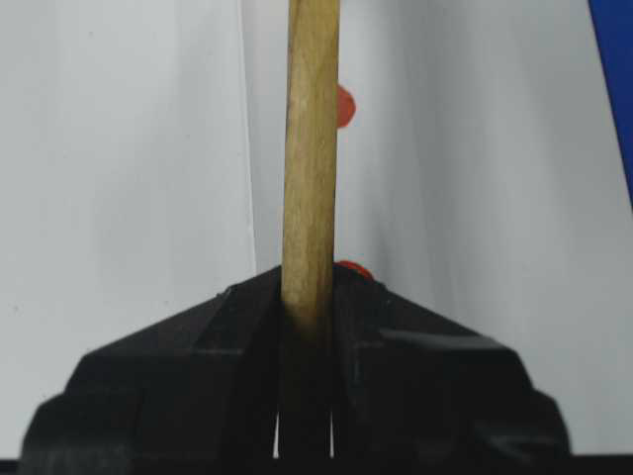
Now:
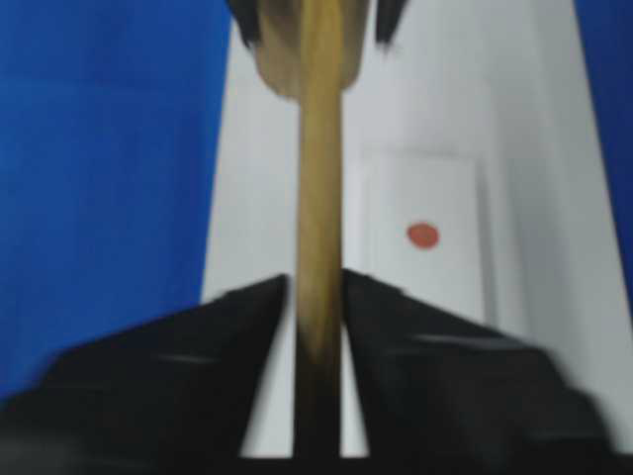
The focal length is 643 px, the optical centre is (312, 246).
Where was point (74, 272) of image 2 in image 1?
out of view
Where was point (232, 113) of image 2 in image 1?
out of view
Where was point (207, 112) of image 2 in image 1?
out of view
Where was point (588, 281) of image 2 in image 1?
[512, 21]
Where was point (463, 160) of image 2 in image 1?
out of view
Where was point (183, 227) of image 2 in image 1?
out of view
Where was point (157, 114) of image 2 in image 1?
out of view
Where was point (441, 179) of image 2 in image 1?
out of view
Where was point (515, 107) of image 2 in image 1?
out of view
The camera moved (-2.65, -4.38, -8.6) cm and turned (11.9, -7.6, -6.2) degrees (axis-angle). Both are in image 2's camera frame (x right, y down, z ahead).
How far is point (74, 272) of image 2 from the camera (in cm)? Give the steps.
In image 1: out of view, so can't triangulate
Depth by eye ≈ 33.3 cm
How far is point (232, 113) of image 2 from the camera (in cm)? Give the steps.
In image 1: out of view, so can't triangulate
Depth by eye ≈ 37.6 cm
